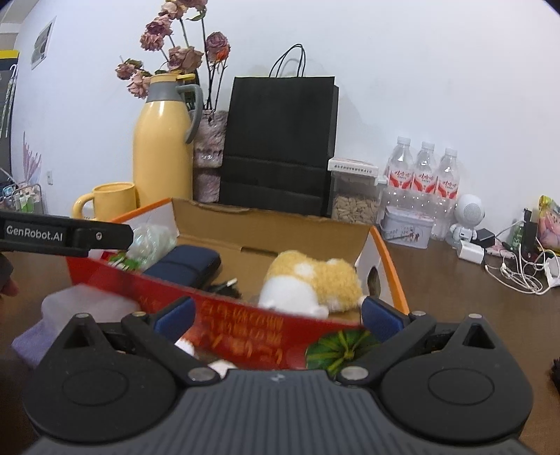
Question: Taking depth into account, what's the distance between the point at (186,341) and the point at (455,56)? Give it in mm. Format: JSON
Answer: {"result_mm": 794}

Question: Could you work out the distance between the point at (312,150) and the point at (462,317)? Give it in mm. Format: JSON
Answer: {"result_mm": 422}

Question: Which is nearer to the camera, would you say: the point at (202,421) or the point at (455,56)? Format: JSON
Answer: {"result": "point at (202,421)"}

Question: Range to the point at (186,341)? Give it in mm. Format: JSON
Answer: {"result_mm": 197}

